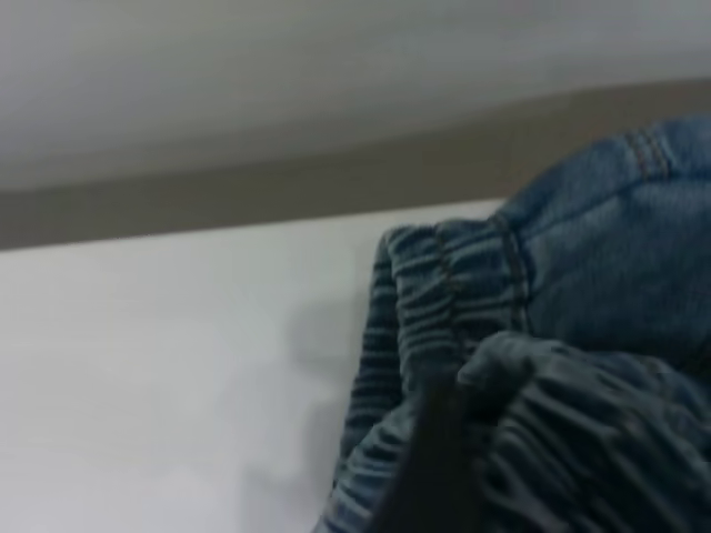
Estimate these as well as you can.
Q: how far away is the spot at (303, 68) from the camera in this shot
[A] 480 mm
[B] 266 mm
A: [B] 266 mm
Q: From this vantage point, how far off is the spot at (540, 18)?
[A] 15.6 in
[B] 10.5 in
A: [B] 10.5 in
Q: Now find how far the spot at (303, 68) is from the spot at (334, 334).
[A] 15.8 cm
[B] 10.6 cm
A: [B] 10.6 cm
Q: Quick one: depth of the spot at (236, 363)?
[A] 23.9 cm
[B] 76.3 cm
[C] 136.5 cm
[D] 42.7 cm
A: [A] 23.9 cm
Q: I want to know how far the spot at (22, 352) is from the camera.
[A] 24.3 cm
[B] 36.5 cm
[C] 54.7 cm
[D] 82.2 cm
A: [A] 24.3 cm
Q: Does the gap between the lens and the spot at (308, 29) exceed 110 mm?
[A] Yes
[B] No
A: [A] Yes
